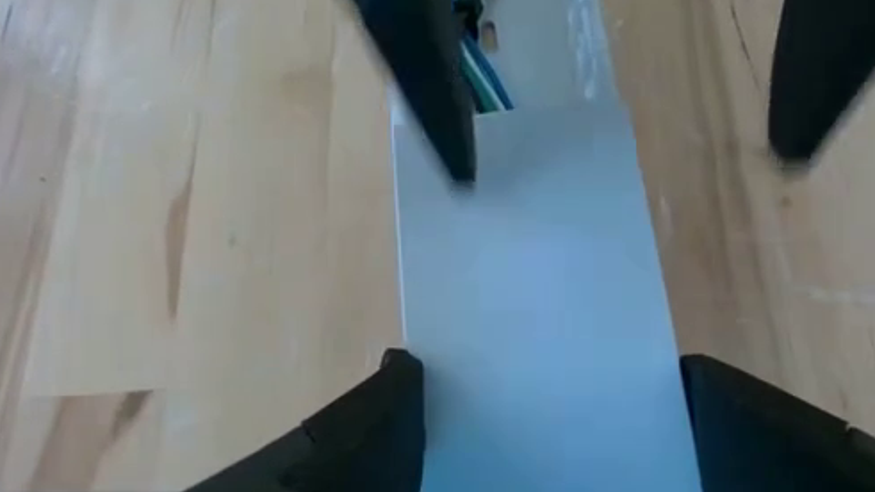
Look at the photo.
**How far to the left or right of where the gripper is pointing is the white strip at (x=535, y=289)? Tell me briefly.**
For the white strip at (x=535, y=289): 0.5 centimeters left.

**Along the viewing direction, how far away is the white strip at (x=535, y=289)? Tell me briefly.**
The camera is 10.7 centimeters from the white strip at (x=535, y=289).

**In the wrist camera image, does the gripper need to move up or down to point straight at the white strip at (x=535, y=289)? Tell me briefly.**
Up in the wrist-cam view.

